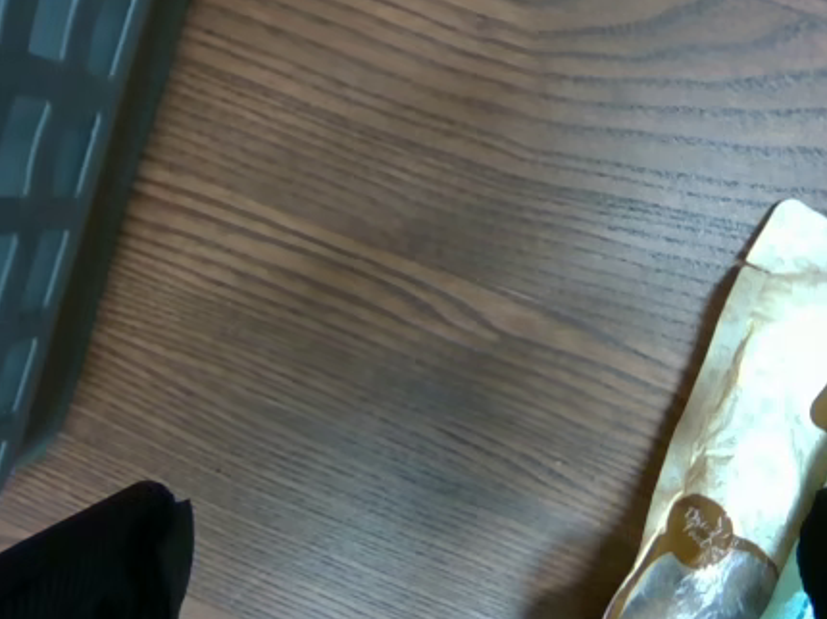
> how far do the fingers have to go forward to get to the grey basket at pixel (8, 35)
8.4 cm.
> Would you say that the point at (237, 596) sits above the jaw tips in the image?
No.
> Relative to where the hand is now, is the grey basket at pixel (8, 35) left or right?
Left.
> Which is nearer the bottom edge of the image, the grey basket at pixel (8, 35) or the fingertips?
The fingertips.
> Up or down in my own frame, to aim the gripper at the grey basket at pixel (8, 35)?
Up.
